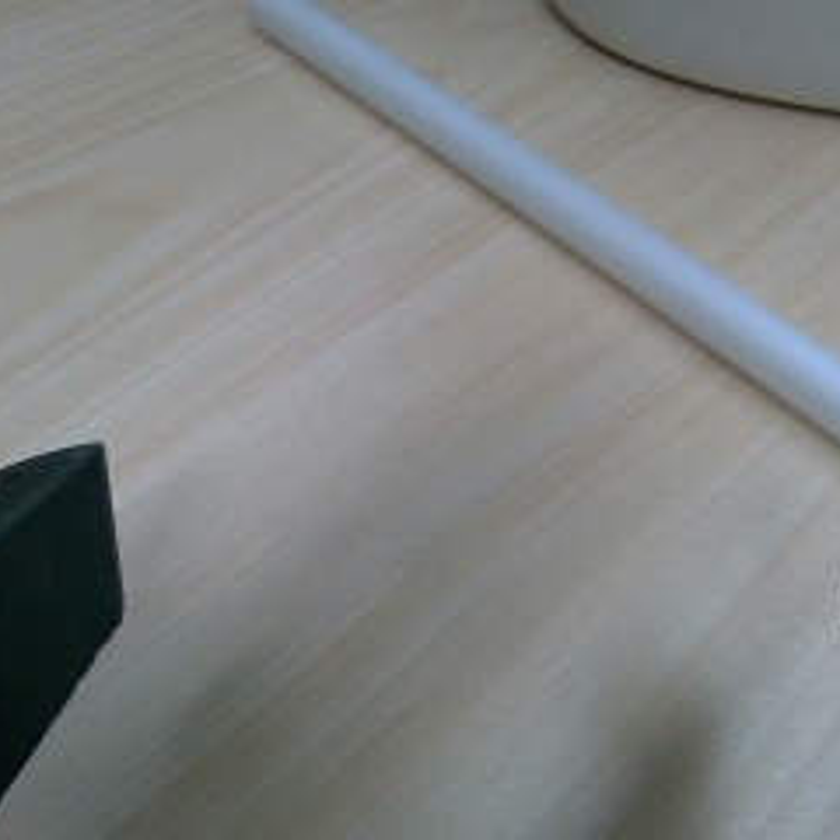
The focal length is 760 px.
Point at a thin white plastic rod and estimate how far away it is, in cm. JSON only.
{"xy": [799, 372], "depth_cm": 14.2}
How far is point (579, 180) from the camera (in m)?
0.173
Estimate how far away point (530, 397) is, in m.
0.141
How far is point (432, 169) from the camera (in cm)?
17.2
